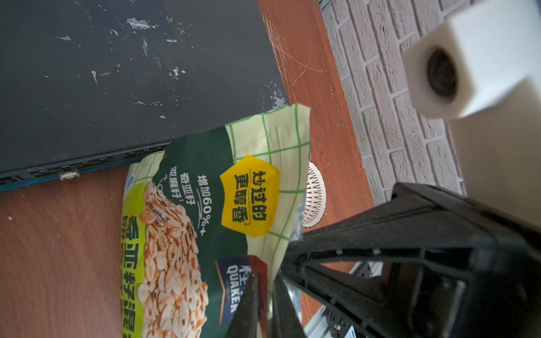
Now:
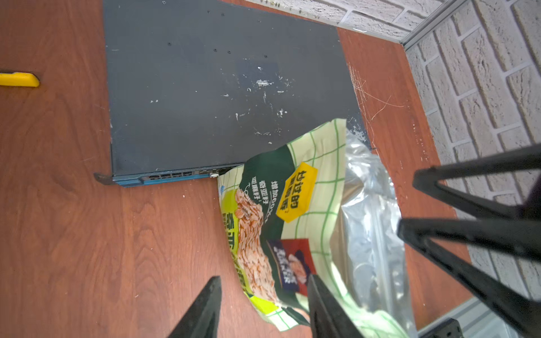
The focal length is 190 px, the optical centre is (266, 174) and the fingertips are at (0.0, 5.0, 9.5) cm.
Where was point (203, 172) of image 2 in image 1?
[44, 173]
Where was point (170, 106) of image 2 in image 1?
out of view
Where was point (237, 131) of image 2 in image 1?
[101, 100]
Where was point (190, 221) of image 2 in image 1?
[35, 256]
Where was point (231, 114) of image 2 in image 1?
[82, 72]
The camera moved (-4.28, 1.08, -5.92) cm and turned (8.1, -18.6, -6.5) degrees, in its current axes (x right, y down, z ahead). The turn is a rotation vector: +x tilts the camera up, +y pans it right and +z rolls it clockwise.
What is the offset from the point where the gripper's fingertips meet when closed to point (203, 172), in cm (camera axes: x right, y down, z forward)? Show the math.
In image 1: (44, 173)
Lens distortion: small
With the camera's turn undone = (44, 173) rotated by (-8.1, 18.6, 6.5) degrees = (152, 181)
Disparity in x = 152 - 203 = -51 px
Pixels from centre = 152 - 266 = -114 px
Depth = (focal length * move right - pixels from centre * move ahead) / disparity = (190 * (-4.28) - (-114) * (-5.92)) / (-51) = (-813.2 - 674.88) / (-51) = -1488.08 / (-51) = 29.2 cm
Right of the camera = (x - centre x) * depth / focal length = (203 - 266) * 29.2 / 190 = -9.7 cm
Down from the camera = (y - centre y) * depth / focal length = (172 - 174) * 29.2 / 190 = -0.3 cm
Offset = (right, down, depth) - fingertips = (-9.7, -0.3, 29.2) - (0.0, 5.0, 9.5) = (-9.7, -5.3, 19.7) cm
Is that point where the fingertips would close? no
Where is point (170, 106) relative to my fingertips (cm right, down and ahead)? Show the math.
In image 1: out of view, so can't triangulate
Depth by eye ≈ 26.8 cm
Right of the camera ≈ -13.6 cm
Down from the camera ≈ -8.9 cm
Offset = (right, down, depth) - fingertips = (-13.6, -8.9, 26.8) - (0.0, 5.0, 9.5) = (-13.6, -13.9, 17.3) cm
Is that point where the fingertips would close? no
